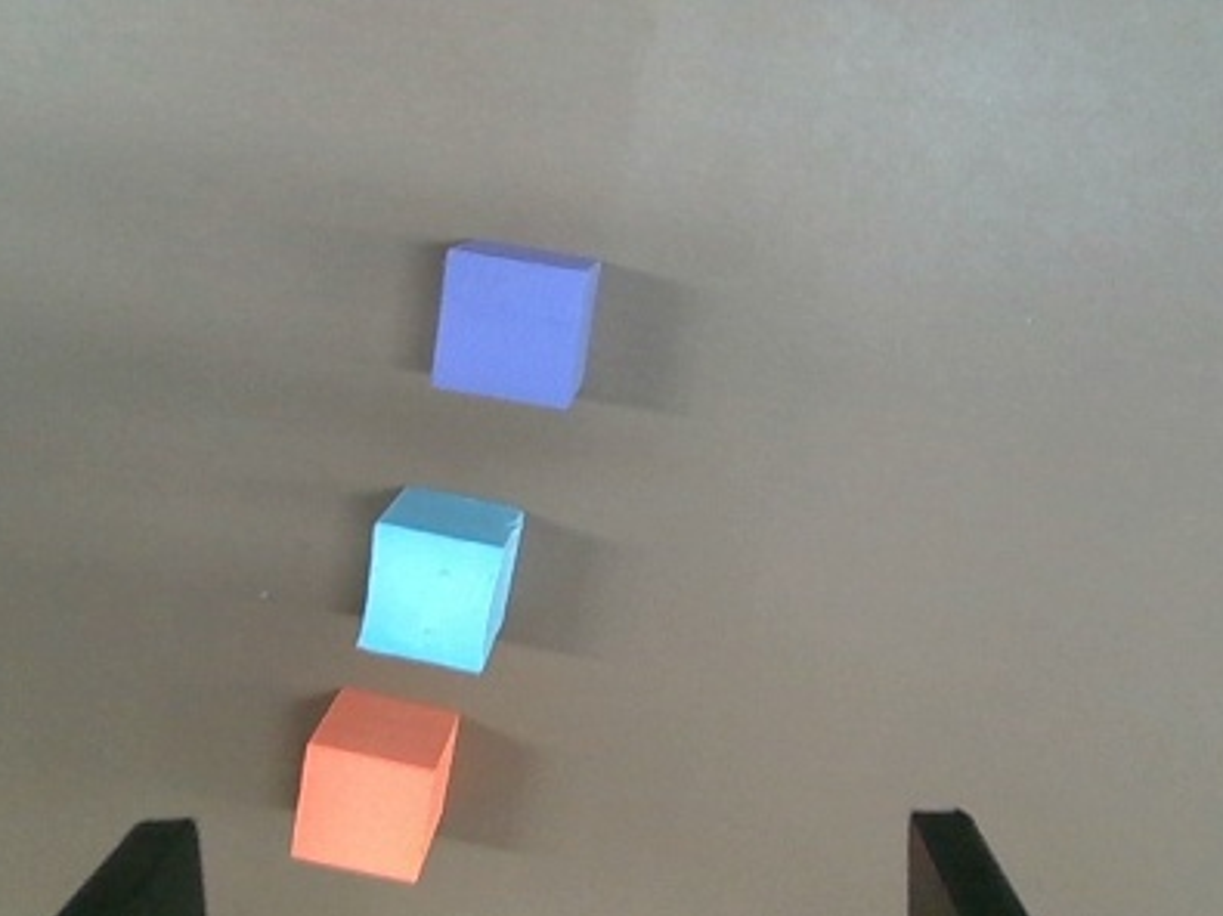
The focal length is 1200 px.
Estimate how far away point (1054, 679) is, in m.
0.586
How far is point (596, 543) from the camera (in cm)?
58.8
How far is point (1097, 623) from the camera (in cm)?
57.8
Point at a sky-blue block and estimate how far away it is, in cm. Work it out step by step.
Position in the image: (447, 549)
Edges: (422, 659), (455, 495)
Apparent span = sqrt((455 - 422)**2 + (659 - 495)**2) = 167 px
True span ~ 7.9 cm
Distance = focal length * true span / apparent span = 1200 * 7.9 / 167 = 56.8 cm
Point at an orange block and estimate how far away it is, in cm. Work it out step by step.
Position in the image: (376, 756)
Edges: (354, 871), (391, 698)
Apparent span = sqrt((391 - 354)**2 + (871 - 698)**2) = 177 px
True span ~ 8.2 cm
Distance = focal length * true span / apparent span = 1200 * 8.2 / 177 = 55.6 cm
